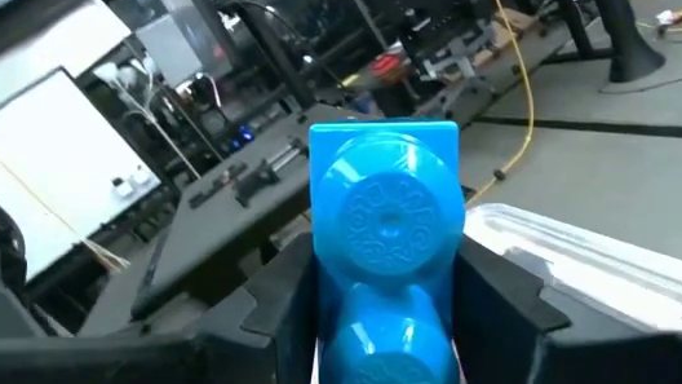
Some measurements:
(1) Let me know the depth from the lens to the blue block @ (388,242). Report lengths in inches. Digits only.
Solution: 3.0
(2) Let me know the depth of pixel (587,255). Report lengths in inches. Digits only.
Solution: 9.2
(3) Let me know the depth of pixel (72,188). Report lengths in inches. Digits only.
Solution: 104.0
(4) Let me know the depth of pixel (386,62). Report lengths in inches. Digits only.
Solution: 83.9
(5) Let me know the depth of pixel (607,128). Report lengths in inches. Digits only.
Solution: 80.7
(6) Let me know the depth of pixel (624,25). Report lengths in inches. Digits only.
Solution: 84.8
